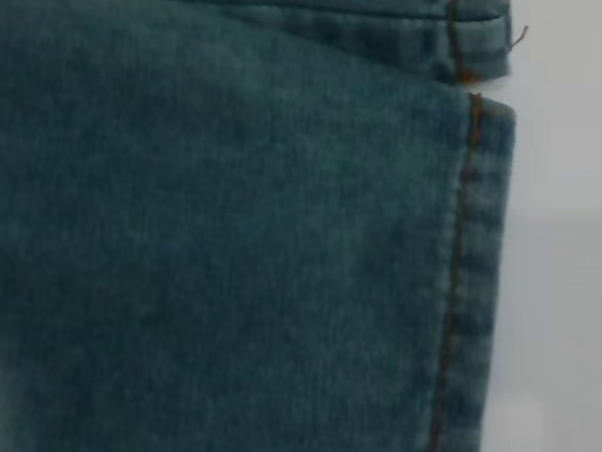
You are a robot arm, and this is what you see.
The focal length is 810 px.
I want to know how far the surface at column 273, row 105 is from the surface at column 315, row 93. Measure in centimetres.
1.1
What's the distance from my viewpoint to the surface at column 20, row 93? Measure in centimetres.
18.6
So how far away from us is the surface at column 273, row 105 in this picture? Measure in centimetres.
19.2
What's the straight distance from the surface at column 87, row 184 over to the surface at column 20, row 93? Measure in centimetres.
2.5
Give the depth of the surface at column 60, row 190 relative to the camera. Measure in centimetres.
18.4
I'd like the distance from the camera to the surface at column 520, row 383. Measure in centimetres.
19.3
